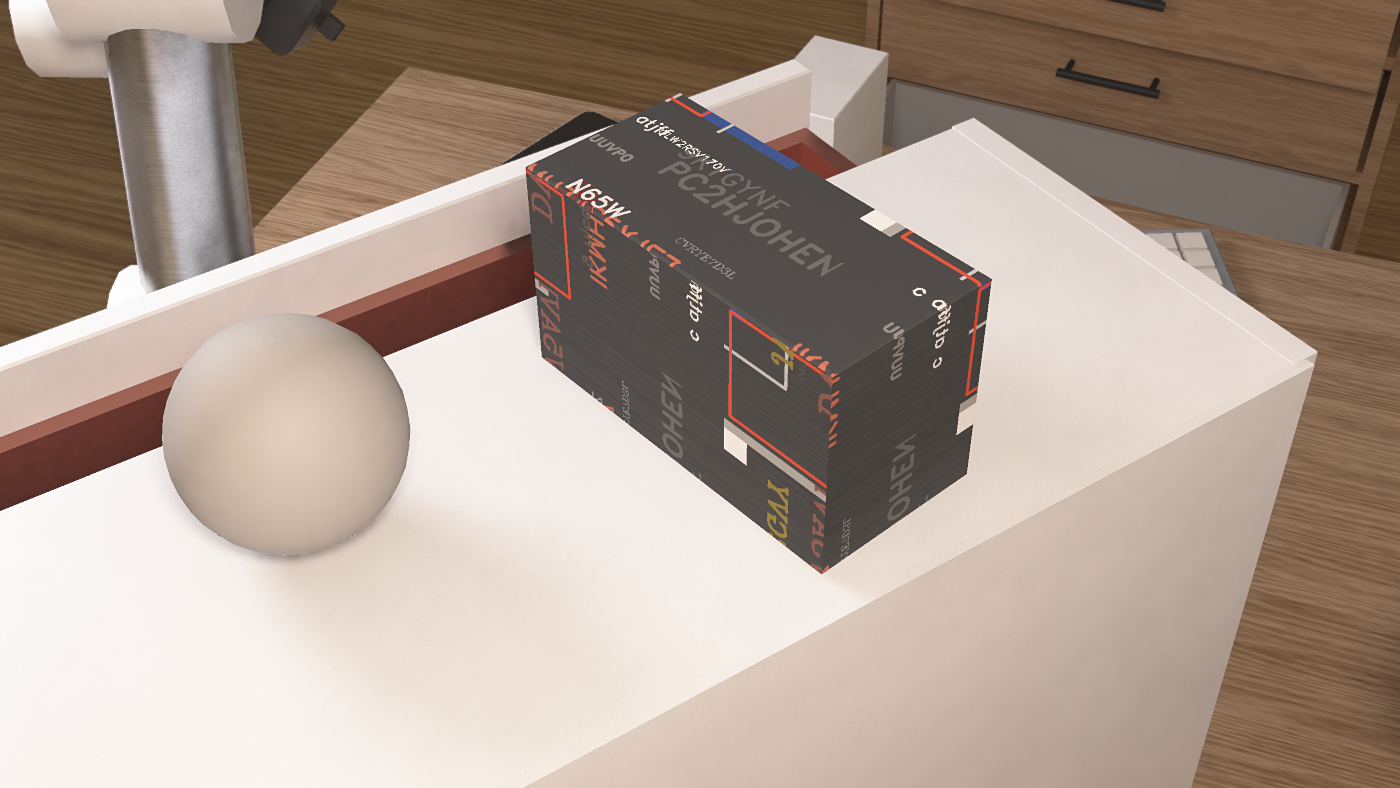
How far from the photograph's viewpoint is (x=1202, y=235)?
1.120m

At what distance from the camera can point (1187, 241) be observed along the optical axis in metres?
1.116

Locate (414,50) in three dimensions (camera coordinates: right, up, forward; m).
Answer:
(-0.422, 0.508, 2.605)

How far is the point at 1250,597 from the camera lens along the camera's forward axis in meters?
0.911

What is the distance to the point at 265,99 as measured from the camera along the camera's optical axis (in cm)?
250.5

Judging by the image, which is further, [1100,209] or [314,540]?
[1100,209]

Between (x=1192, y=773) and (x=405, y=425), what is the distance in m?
0.376

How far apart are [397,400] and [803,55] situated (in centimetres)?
71.3

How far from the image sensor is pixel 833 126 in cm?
108.7

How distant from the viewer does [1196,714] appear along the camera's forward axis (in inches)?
26.15

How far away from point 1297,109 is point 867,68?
1.072 m

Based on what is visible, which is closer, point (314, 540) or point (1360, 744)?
point (314, 540)

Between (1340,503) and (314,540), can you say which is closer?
(314,540)

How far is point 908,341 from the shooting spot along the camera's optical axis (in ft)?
1.507

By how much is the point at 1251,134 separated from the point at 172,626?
181.3 cm

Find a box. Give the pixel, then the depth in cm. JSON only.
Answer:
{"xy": [758, 324], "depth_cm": 45.8}

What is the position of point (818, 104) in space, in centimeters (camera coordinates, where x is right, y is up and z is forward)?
(7.4, 18.0, 109.8)

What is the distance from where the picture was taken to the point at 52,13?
0.697m
